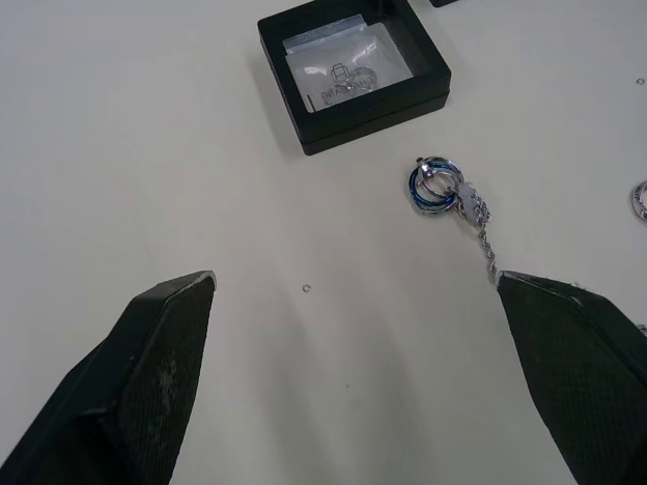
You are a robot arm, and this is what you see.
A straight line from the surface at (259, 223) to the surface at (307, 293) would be 3.8 cm long.
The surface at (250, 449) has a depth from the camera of 13.9 cm.
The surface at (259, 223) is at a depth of 17.3 cm.
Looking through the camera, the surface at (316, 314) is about 15.6 cm away.
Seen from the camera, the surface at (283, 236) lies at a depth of 17.0 cm.
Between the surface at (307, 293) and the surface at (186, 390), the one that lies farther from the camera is the surface at (307, 293).
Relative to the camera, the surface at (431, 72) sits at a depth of 16.9 cm.
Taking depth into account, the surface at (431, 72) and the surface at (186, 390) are 15.2 cm apart.
